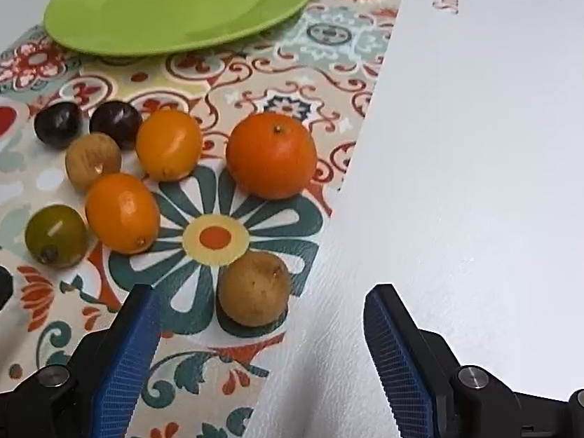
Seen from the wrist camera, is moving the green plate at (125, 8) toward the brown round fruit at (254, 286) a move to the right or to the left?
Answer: Right.
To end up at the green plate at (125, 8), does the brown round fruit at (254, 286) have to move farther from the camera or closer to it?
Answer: Farther.
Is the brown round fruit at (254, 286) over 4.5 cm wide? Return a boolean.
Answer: False
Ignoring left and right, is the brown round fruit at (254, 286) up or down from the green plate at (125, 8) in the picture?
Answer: Down.
